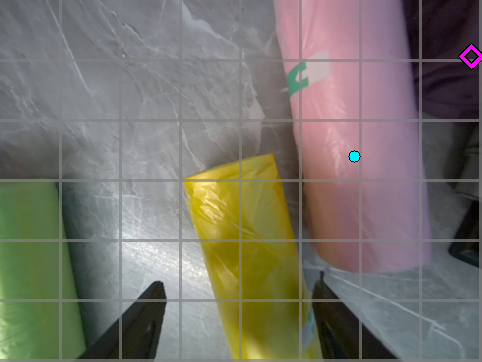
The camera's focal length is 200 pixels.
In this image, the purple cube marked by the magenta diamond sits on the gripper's right.
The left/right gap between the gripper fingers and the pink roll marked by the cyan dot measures 0.05 meters right.
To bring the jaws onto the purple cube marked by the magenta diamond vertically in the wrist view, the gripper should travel 0.09 meters up.
